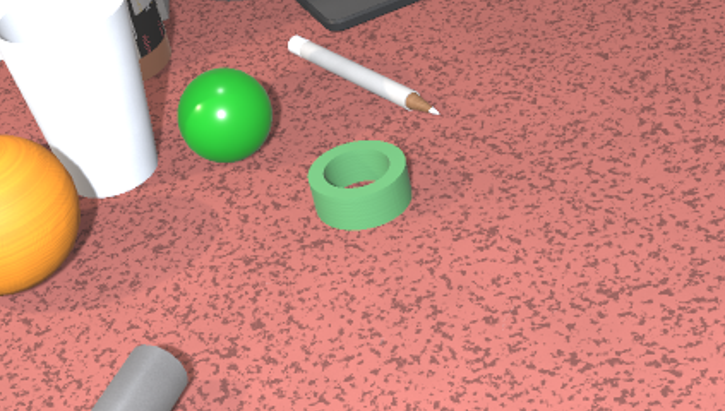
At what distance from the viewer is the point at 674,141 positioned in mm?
597

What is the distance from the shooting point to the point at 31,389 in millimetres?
535

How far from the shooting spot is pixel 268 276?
0.57 metres

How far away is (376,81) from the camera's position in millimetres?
673

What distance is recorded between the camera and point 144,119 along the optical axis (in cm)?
64.3

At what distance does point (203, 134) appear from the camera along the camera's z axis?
0.62 meters

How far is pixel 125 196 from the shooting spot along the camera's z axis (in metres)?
0.65

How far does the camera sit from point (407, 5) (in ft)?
2.49

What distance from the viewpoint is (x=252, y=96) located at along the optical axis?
0.63 meters
